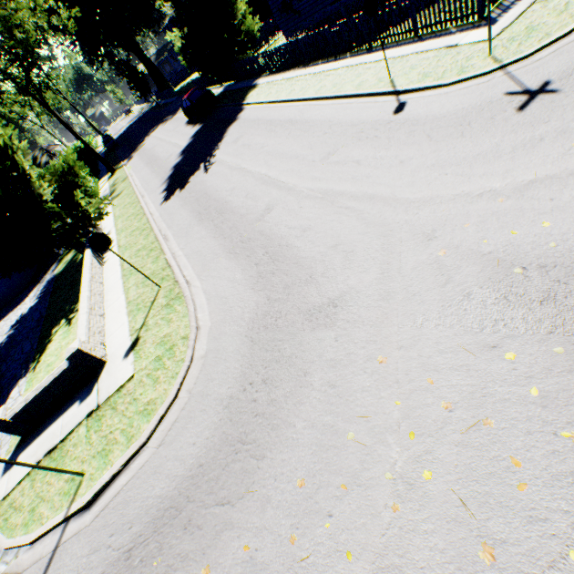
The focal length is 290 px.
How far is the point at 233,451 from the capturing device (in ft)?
15.2

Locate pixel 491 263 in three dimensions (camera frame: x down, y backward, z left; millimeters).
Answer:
(-349, -4346, -3054)

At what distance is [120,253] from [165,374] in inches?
345

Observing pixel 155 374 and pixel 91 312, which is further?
pixel 91 312

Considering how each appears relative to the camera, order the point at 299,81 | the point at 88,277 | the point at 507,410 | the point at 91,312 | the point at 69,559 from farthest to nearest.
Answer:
the point at 299,81 > the point at 88,277 > the point at 91,312 > the point at 69,559 > the point at 507,410

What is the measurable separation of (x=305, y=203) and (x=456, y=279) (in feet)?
15.1

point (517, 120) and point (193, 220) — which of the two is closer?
point (517, 120)

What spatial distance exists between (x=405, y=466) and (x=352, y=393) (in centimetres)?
109

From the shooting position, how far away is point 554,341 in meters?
3.42

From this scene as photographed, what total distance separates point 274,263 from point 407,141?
4.53 metres

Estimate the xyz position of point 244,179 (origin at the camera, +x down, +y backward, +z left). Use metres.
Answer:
(-4.17, -11.23, 1.64)

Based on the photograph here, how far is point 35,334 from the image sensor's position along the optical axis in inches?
494

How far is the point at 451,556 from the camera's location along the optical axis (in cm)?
283

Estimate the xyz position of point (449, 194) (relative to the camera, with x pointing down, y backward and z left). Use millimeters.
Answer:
(-1768, -5552, -3103)

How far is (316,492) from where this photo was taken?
3.71 meters

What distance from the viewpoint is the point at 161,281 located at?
933 centimetres

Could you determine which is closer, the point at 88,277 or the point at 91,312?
the point at 91,312

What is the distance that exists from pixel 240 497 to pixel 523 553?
3222mm

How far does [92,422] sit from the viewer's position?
22.2 feet

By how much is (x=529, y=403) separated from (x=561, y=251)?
2.19 m

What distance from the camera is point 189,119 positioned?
26082mm

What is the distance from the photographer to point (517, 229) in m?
4.46

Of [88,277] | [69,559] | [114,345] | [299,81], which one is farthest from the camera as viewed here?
[299,81]
